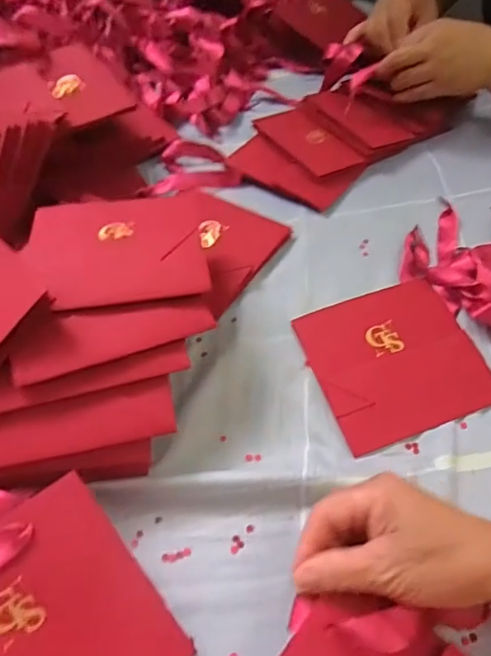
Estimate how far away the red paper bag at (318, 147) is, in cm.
62.9
